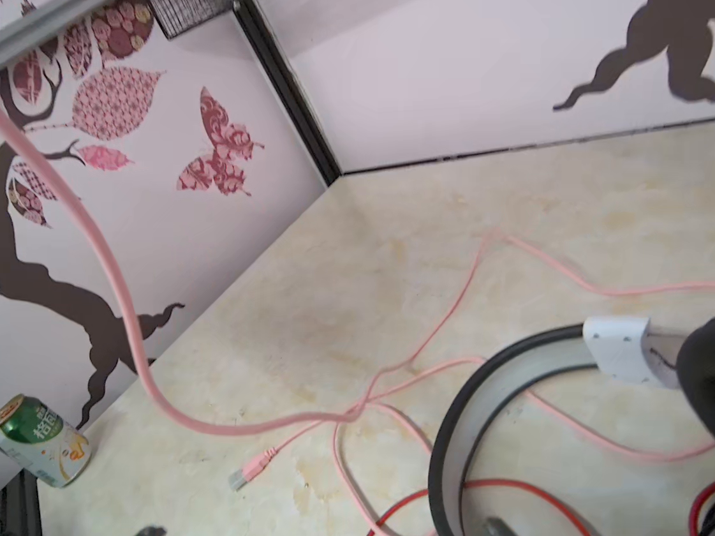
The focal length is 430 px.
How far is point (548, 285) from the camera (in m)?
0.370
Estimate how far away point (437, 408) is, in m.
0.340
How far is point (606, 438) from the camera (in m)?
0.260
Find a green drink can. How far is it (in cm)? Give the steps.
Location: (32, 434)
Edges: (0, 410), (79, 471)
Size in the image = √((79 − 0)² + (471 − 410)²) = 100 px
Physical size ≈ 11.7 cm
Distance = focal length × physical size / size in the image = 430 × 11.7 / 100 = 50.3 cm
